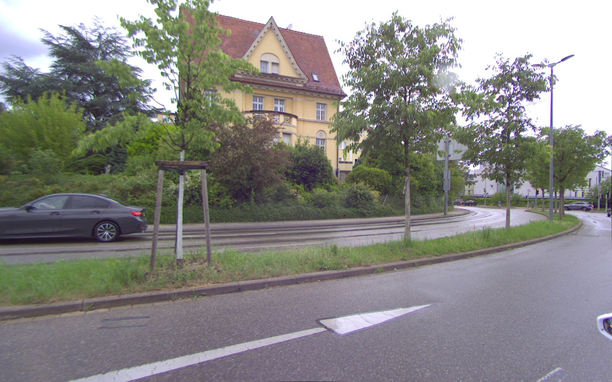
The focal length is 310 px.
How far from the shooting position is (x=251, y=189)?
701 inches

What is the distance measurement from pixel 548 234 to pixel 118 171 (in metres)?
22.9

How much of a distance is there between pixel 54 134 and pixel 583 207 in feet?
220

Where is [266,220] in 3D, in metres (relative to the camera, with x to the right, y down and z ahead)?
(-2.26, 1.42, 17.03)

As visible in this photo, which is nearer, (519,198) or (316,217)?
(316,217)

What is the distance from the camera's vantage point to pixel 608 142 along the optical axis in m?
18.0

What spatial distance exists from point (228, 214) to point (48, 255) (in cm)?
920

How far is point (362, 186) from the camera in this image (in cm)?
2238

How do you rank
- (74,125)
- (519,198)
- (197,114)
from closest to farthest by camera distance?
(197,114)
(74,125)
(519,198)

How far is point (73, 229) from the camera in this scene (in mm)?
9081

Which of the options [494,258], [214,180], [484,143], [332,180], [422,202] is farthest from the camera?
[422,202]

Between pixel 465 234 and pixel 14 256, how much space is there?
11890mm

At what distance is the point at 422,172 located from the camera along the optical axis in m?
30.5

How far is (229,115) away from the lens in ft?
15.3

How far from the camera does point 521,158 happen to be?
11.7 metres

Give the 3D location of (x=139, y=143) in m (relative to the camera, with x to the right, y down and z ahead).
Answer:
(-10.23, -2.90, 19.02)

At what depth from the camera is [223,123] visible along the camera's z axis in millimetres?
4809

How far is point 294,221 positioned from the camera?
56.9 ft

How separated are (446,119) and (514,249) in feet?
15.6

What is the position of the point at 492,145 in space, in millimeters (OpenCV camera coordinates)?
(6674, -1663, 11365)

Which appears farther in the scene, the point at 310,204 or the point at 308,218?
the point at 310,204

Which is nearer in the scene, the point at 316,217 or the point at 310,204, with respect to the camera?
the point at 316,217

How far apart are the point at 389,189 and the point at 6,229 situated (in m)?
26.7
